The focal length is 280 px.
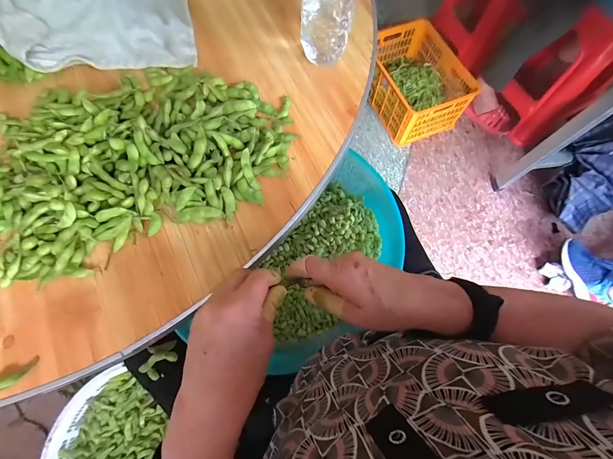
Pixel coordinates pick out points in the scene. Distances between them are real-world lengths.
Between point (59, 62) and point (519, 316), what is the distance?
68.3 cm

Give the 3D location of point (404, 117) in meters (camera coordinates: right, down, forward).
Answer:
(0.401, -0.461, 1.166)

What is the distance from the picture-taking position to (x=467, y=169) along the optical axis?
1242 mm

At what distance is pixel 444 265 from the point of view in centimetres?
109.9

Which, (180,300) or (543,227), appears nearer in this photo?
(180,300)

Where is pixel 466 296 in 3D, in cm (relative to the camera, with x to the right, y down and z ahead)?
(14.7, 6.2, 26.2)

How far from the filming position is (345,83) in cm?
42.0

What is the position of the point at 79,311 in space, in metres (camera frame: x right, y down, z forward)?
(-0.251, 0.090, 0.313)

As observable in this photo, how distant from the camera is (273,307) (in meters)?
0.27

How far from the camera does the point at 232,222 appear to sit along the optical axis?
1.132 ft

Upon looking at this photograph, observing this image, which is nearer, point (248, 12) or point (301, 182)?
point (301, 182)

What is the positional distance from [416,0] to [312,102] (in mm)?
1655

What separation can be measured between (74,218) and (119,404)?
630mm

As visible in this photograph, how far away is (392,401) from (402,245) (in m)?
0.30

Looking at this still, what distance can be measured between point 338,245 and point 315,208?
9.6 centimetres

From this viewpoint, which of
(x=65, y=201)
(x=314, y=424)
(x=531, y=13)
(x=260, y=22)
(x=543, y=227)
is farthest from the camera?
(x=543, y=227)

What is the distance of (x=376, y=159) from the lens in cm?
125.6

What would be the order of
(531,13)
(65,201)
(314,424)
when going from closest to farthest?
(314,424) → (65,201) → (531,13)

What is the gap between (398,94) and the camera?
1141mm

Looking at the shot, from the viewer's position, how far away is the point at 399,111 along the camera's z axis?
1.18 metres

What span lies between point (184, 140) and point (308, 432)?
13.29 inches

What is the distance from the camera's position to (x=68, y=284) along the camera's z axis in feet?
1.06

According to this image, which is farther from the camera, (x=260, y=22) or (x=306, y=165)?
(x=260, y=22)
